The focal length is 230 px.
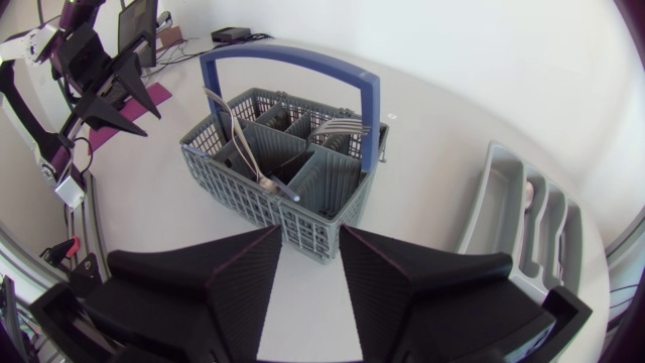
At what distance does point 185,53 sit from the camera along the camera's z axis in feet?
3.149

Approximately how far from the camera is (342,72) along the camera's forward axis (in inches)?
6.33

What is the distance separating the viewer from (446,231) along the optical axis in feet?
0.936

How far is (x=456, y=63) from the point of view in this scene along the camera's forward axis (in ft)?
1.685

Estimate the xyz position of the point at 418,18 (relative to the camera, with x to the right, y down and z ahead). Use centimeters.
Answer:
(30.6, -44.0, 50.8)

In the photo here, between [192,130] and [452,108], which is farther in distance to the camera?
[452,108]

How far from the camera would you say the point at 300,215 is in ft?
0.643

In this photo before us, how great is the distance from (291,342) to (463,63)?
2.396 feet

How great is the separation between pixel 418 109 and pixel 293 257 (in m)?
0.440

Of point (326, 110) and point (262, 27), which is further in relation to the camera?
point (262, 27)

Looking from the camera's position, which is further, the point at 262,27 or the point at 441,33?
the point at 262,27

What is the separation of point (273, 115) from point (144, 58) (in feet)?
2.949

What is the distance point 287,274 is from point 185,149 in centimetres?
19.8

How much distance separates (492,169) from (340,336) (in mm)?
398

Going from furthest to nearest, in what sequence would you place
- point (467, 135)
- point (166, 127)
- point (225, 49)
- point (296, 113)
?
point (166, 127) → point (467, 135) → point (296, 113) → point (225, 49)

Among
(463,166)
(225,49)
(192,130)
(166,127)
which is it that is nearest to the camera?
(225,49)

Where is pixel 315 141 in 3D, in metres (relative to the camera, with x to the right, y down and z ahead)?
(0.003, -0.031, 0.248)

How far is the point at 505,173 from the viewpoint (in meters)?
0.331

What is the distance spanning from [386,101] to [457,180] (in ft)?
0.874

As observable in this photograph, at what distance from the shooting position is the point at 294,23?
833mm

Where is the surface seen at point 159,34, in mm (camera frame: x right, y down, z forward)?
(-1471, -1296, 1541)

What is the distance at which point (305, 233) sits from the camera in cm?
21.1

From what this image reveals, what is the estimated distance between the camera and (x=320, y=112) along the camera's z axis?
295 mm
